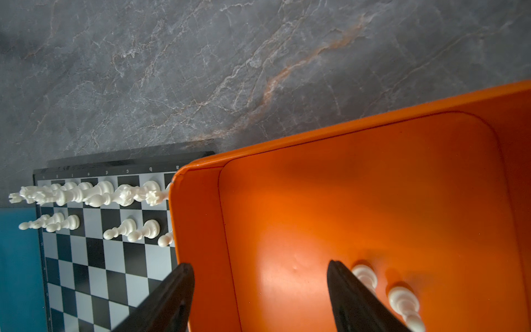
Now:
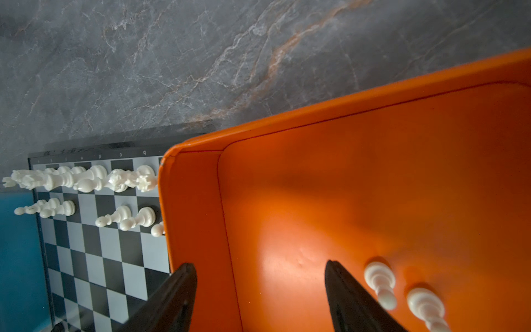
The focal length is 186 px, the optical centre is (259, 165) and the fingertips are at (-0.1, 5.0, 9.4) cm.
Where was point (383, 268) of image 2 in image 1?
[366, 270]
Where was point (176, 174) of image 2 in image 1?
[184, 190]
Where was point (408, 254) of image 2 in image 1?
[388, 257]
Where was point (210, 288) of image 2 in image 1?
[212, 294]
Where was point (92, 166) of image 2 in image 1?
[99, 181]
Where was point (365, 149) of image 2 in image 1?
[348, 165]
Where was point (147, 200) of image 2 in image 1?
[153, 214]
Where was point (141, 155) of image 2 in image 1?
[147, 171]
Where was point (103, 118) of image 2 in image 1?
[110, 136]
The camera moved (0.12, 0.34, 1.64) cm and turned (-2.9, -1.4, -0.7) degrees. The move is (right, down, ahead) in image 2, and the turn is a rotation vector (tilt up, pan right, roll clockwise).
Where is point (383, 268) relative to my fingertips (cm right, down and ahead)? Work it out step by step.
In image 1: (366, 270)
Lens distortion: small
Corrected for the turn = (366, 270) rotated by (2.9, 1.4, 0.7) degrees = (368, 261)
Shift in x = 368 - 383 = -15 px
Pixels from centre = 368 - 259 = 109 px
Depth = (focal length · move right - pixels from centre · move ahead) / shift = (186 · 0.12 - 109 · 1.64) / (-15) = (22.32 - 178.76) / (-15) = -156.44 / (-15) = 10.4 cm
Right of the camera ≈ 6.9 cm
Down from the camera ≈ 5.4 cm
Offset = (right, down, depth) - fingertips = (6.9, 5.4, 10.4) - (-0.1, 5.0, 9.4) = (7.0, 0.4, 1.0) cm
Is that point where the fingertips would close? no
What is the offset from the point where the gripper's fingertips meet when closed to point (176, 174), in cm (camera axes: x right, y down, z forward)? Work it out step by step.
In image 1: (184, 190)
Lens distortion: small
Corrected for the turn = (184, 190) rotated by (2.9, 1.4, 0.7) degrees = (189, 179)
Shift in x = 189 - 176 = 13 px
Pixels from centre = 189 - 259 = -70 px
Depth = (focal length · move right - pixels from centre · move ahead) / shift = (186 · 0.12 - (-70) · 1.64) / 13 = (22.32 - (-114.8)) / 13 = 137.12 / 13 = 10.5 cm
Right of the camera = (x - centre x) · depth / focal length = (176 - 259) · 10.5 / 186 = -4.7 cm
Down from the camera = (y - centre y) · depth / focal length = (174 - 165) · 10.5 / 186 = 0.5 cm
Offset = (right, down, depth) - fingertips = (-4.7, 0.5, 10.5) - (-0.1, 5.0, 9.4) = (-4.6, -4.5, 1.1) cm
Is that point where the fingertips would close? no
